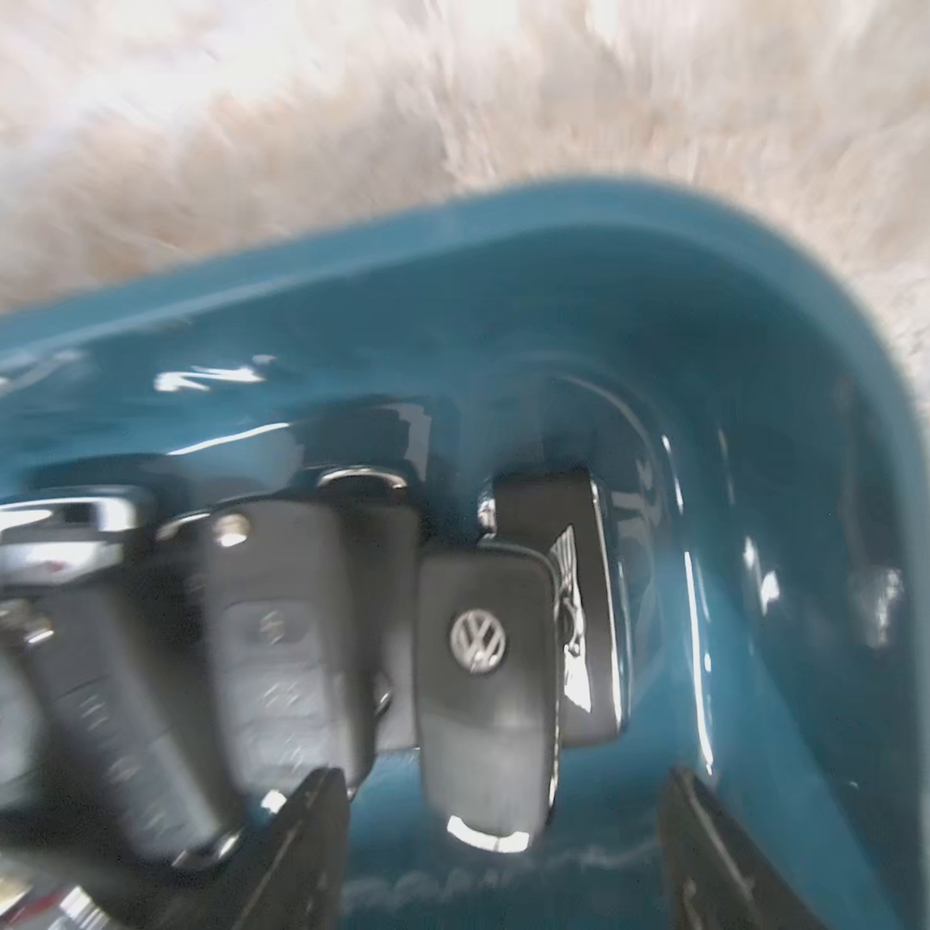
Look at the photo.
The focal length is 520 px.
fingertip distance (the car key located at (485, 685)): 1 inch
